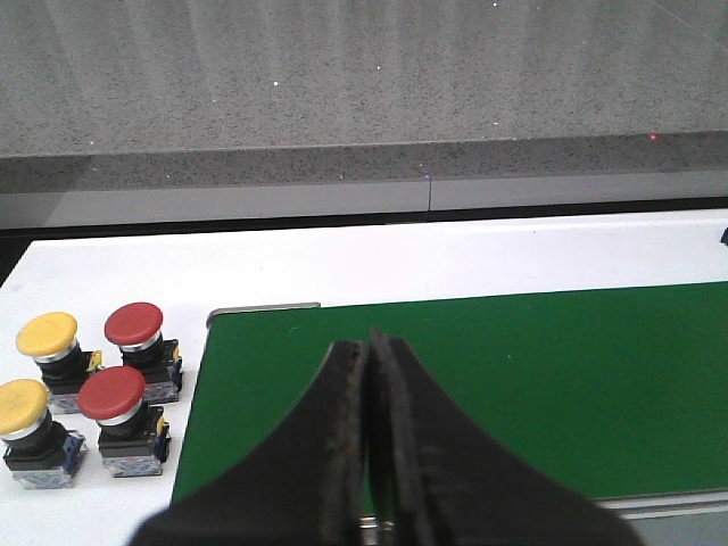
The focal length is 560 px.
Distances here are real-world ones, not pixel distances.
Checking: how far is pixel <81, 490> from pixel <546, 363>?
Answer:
Roughly 31.1 centimetres.
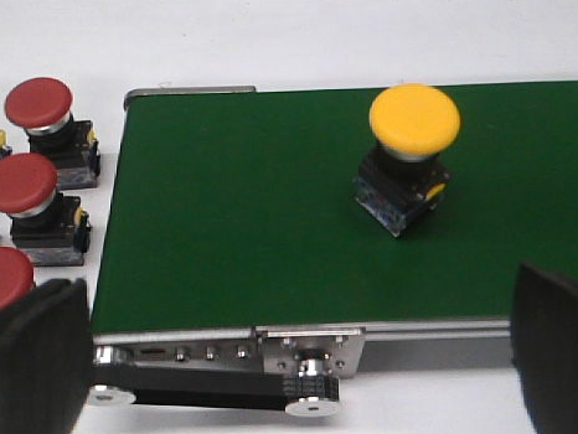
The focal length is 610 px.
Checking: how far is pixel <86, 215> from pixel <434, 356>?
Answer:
Roughly 22.5 centimetres.
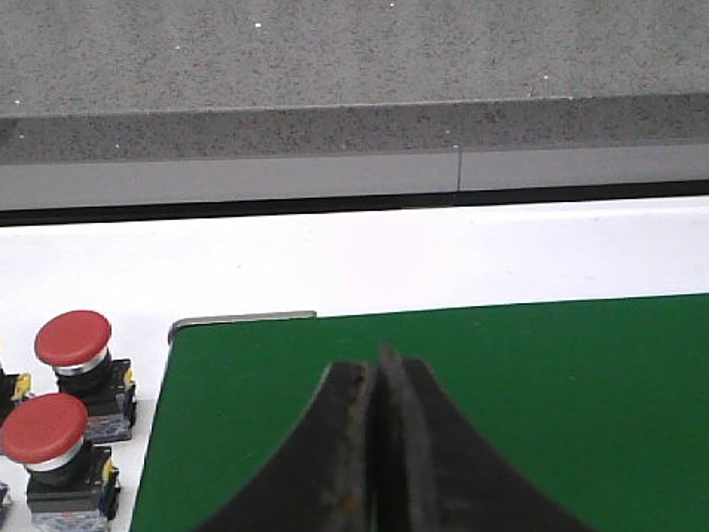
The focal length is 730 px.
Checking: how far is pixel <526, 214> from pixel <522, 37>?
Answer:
Roughly 15.1 centimetres.
